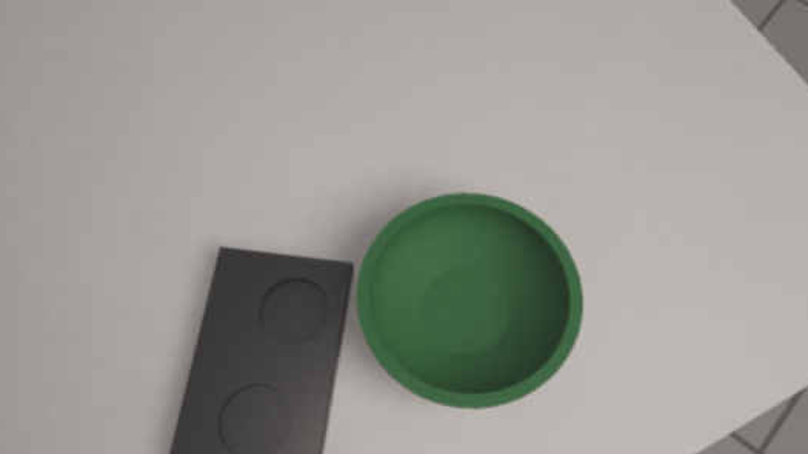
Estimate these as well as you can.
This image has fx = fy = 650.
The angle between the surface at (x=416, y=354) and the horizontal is 30°.
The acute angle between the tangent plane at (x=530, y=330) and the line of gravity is 61°.
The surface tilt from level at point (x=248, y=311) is 0°.
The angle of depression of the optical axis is 66°.
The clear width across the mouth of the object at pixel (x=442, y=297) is 3.0 in.
